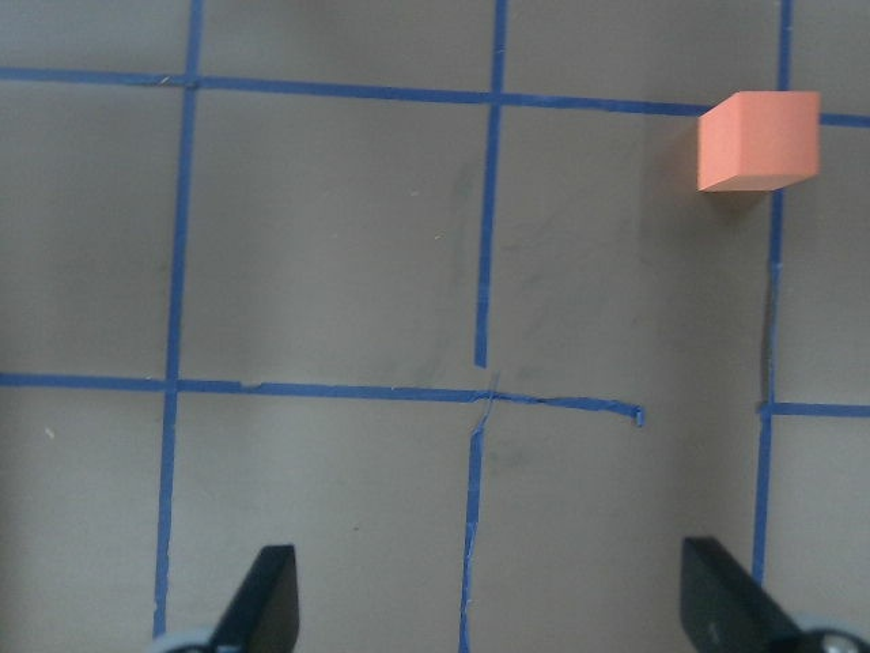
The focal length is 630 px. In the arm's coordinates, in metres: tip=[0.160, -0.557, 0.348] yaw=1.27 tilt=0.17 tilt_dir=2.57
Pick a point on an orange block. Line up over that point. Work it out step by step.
Orange block: pixel (756, 136)
Where the gripper would land: (438, 426)
Gap right in the image: about 0.232 m
Gap up in the image: about 0.208 m
Image right, in the arm's axes = (cos(yaw), sin(yaw)) = (cos(1.27), sin(1.27)) = (0.296, 0.955)
Image up, in the arm's axes = (-sin(yaw), cos(yaw)) = (-0.955, 0.296)
Move = gap right * image right + gap up * image up = 0.232 * (0.296, 0.955) + 0.208 * (-0.955, 0.296) = (-0.130, 0.283) m
Goal = tip + move = (0.160, -0.557) + (-0.130, 0.283) = (0.030, -0.274) m
Distance to move = sqrt((-0.130)^2 + 0.283^2) = 0.311 m
Lined up to begin with (within 0.02 m)? 0.311 >= 0.02, so no
